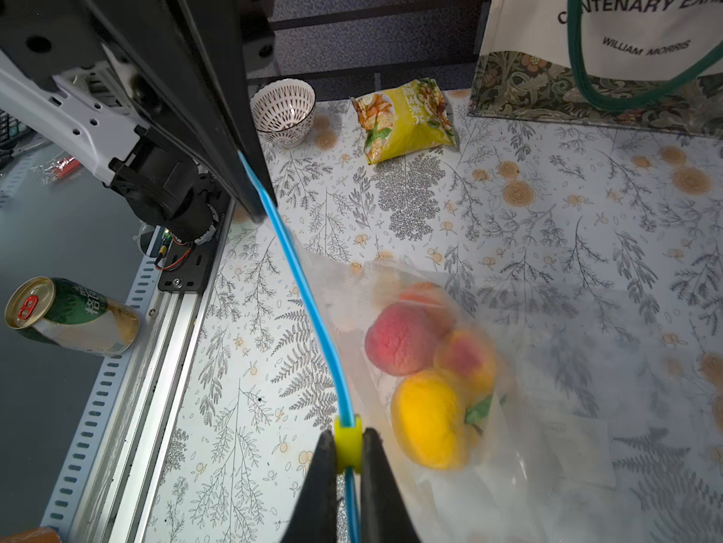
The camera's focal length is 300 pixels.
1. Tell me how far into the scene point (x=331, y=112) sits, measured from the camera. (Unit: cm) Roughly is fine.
53
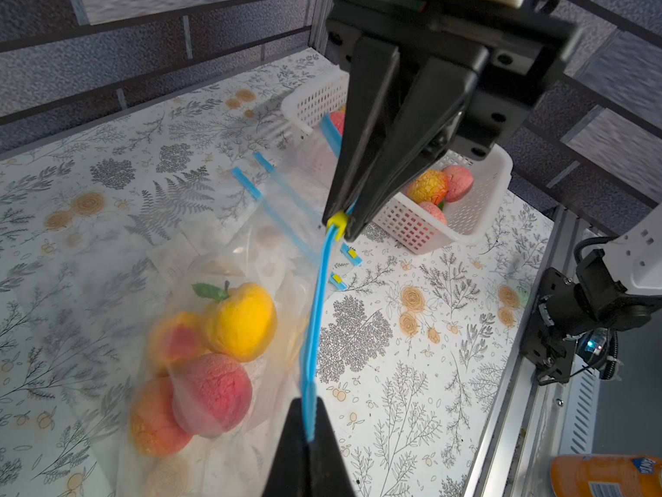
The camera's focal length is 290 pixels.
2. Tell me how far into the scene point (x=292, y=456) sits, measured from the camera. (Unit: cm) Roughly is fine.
7
